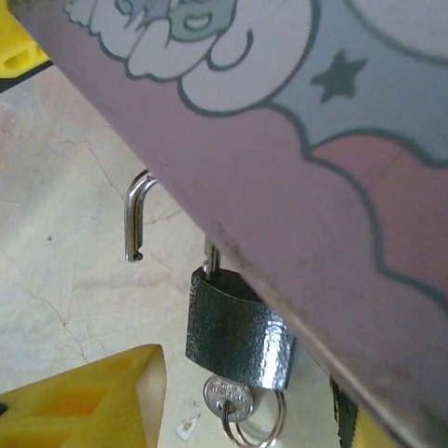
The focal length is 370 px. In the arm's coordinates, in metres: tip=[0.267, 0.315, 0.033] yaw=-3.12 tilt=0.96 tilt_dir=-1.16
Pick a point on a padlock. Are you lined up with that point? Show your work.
Padlock: pixel (238, 330)
Spot straight below the gripper: (250, 362)
Gap right in the image ~ 0.000 m
Gap up in the image ~ 0.007 m
Image right, in the arm's axes = (cos(yaw), sin(yaw)) = (cos(-3.12), sin(-3.12)) = (-1.000, -0.022)
Image up, in the arm's axes = (-sin(yaw), cos(yaw)) = (0.022, -1.000)
Move = gap right * image right + gap up * image up = 0.000 * (-1.000, -0.022) + 0.007 * (0.022, -1.000) = (0.000, -0.007) m
New position = tip + move = (0.267, 0.315) + (0.000, -0.007) = (0.267, 0.308) m
Length of the move = sqrt(0.000**2 + (-0.007)**2) = 0.007 m
Lined up (within 0.02 m)? 0.007 < 0.02, so yes
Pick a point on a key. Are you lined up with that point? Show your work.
Key: pixel (230, 398)
Spot straight below the gripper: (250, 362)
Gap right in the image ~ -0.016 m
Gap up in the image ~ -0.010 m
Image right, in the arm's axes = (cos(yaw), sin(yaw)) = (cos(-3.12), sin(-3.12)) = (-1.000, -0.022)
Image up, in the arm's axes = (-sin(yaw), cos(yaw)) = (0.022, -1.000)
Move = gap right * image right + gap up * image up = -0.016 * (-1.000, -0.022) + (-0.010) * (0.022, -1.000) = (0.016, 0.010) m
New position = tip + move = (0.267, 0.315) + (0.016, 0.010) = (0.283, 0.325) m
Length of the move = sqrt(0.016**2 + 0.010**2) = 0.019 m
Lined up (within 0.02 m)? 0.019 < 0.02, so yes
